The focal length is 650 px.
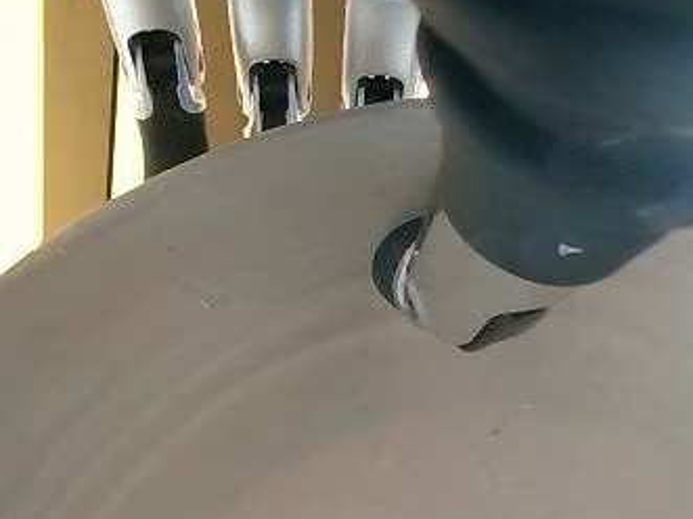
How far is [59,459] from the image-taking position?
9.0cm

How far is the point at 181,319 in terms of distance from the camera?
0.09m

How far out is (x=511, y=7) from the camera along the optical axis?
0.207 ft

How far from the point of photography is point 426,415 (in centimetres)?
10.7

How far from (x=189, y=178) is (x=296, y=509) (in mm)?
54

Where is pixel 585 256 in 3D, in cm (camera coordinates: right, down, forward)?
(2.9, 0.0, 8.3)

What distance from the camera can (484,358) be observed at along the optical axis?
0.11 metres

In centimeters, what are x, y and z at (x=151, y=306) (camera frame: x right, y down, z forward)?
(-2.8, 0.7, 9.2)

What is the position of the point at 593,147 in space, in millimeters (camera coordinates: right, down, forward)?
(26, -12, 70)

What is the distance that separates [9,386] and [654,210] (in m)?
0.08

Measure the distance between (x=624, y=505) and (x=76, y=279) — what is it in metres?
0.09

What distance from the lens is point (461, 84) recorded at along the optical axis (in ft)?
0.24

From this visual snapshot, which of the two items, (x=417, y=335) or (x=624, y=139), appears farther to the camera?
(x=417, y=335)

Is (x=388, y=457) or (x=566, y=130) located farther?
(x=388, y=457)

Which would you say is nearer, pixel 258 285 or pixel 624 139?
pixel 624 139

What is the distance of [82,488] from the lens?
92mm

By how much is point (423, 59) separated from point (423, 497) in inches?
2.69

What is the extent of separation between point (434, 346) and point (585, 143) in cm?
4.7

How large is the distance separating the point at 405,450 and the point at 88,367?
5.1cm

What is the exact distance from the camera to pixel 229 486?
0.10 meters

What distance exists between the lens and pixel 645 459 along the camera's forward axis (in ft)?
0.36
